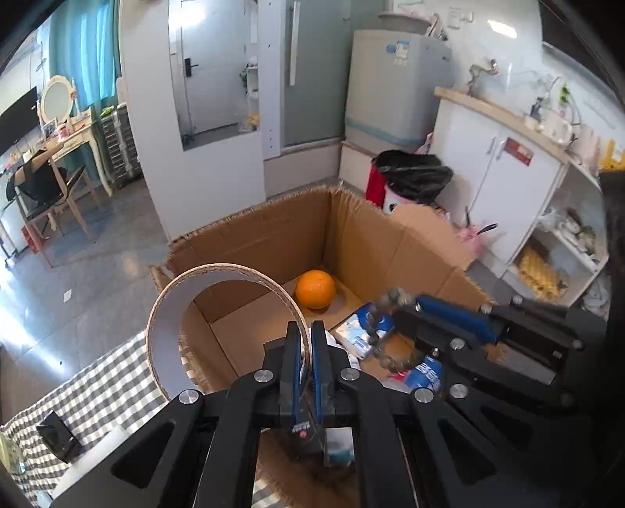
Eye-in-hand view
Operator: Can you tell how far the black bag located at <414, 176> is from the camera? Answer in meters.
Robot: ~0.935 m
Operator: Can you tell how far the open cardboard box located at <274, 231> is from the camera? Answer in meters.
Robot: ~0.296 m
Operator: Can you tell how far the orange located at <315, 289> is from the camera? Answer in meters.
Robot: ~0.319 m
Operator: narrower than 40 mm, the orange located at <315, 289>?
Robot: No
